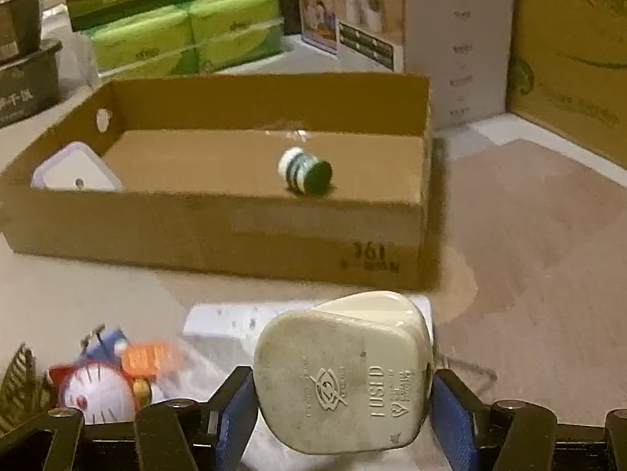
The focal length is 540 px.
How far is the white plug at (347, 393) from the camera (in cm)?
13.8
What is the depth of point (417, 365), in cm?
12.6
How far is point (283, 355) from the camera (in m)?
0.132
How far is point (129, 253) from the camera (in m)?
0.364
